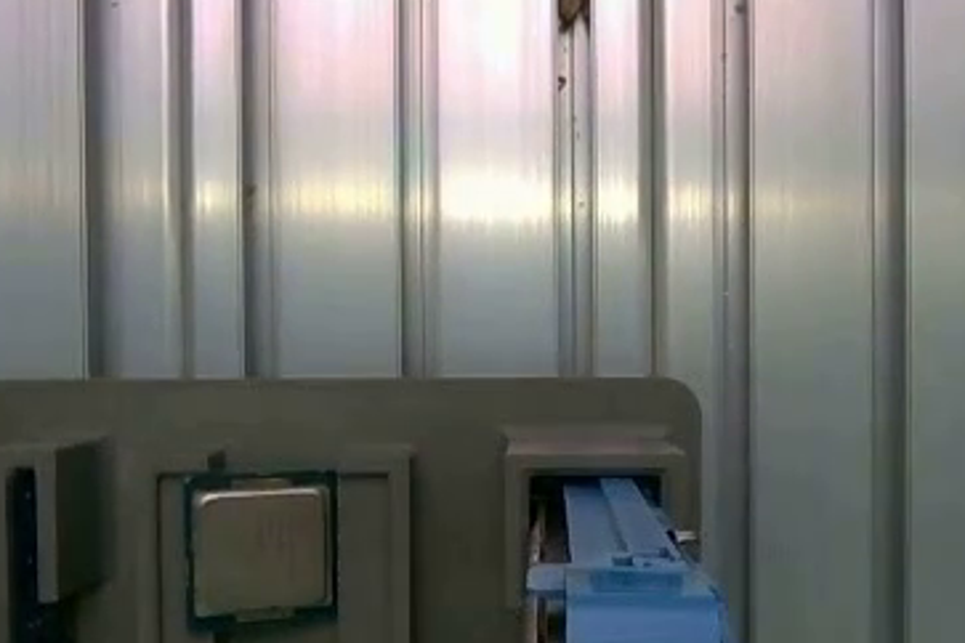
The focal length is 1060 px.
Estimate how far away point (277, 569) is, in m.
0.253
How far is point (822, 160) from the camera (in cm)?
26.9
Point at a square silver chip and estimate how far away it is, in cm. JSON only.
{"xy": [259, 530], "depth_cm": 25.2}
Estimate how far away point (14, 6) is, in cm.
26.5
